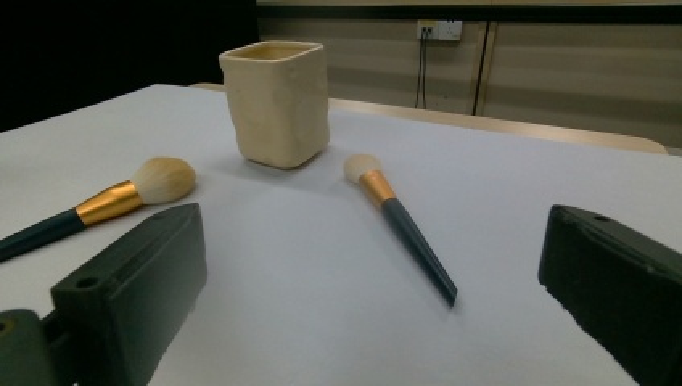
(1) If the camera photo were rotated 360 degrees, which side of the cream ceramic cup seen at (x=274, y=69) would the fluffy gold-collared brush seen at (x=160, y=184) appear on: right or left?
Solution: Left
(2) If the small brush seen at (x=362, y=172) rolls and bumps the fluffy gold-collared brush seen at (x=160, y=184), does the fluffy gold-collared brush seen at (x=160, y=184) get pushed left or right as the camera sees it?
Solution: Left
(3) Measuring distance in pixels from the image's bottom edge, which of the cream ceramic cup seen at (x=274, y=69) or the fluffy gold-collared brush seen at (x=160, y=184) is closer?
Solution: The fluffy gold-collared brush
